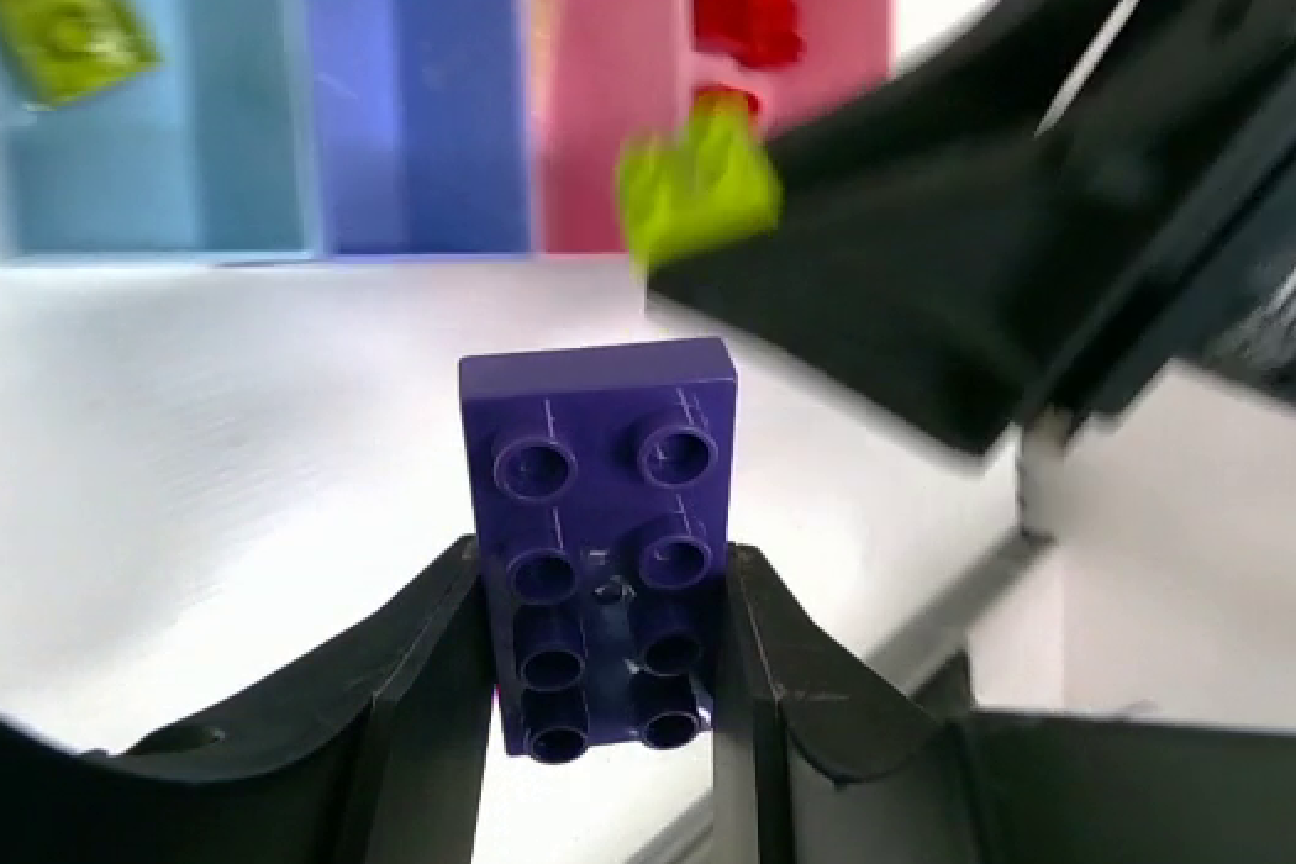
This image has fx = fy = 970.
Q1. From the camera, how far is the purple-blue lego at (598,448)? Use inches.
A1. 4.4 inches

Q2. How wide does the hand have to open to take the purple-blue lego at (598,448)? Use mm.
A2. 30 millimeters

